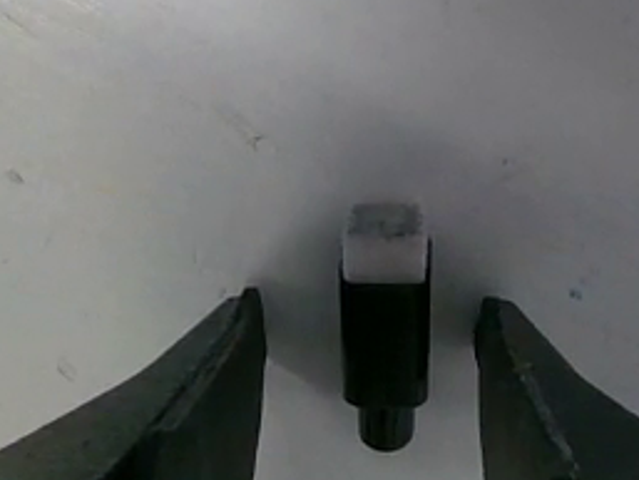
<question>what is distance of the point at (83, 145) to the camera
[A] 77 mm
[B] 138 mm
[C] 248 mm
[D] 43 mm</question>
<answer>[B]</answer>
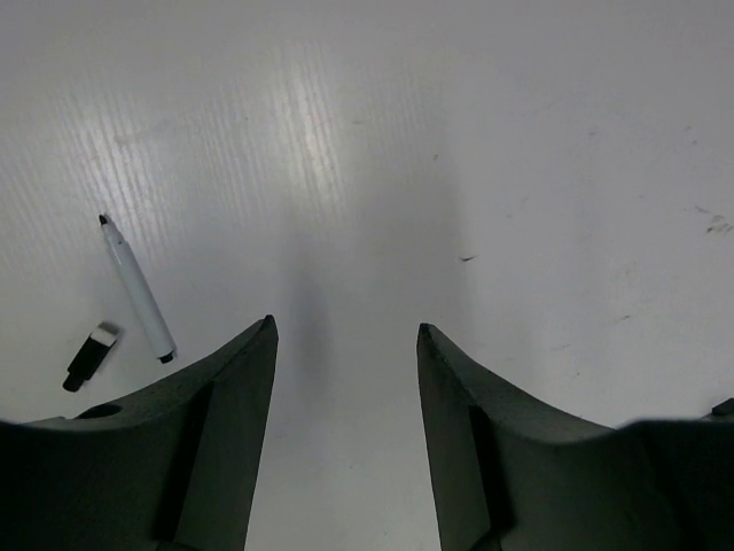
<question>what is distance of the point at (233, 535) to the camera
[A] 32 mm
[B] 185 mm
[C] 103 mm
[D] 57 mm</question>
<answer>[C]</answer>
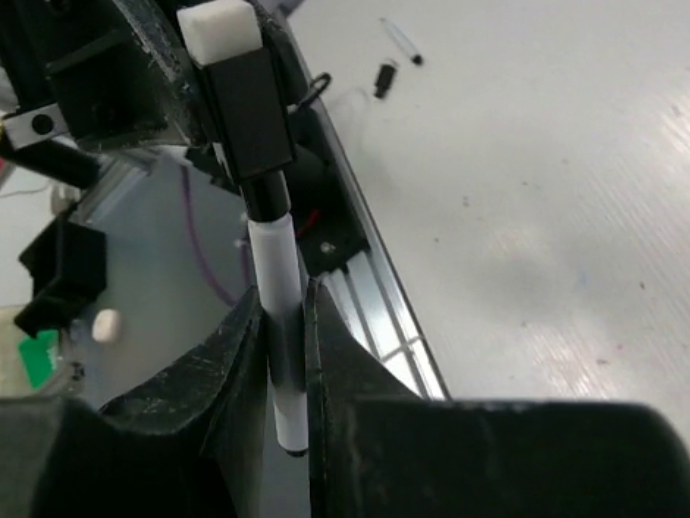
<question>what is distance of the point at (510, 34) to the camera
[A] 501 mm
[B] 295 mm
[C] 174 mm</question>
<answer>[A]</answer>
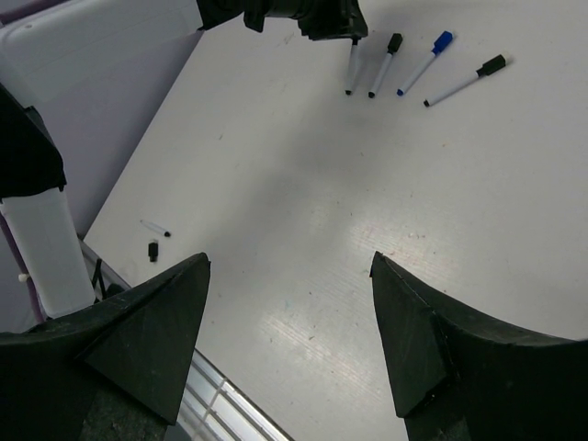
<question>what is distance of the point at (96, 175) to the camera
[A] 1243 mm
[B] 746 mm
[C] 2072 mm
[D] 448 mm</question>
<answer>[B]</answer>
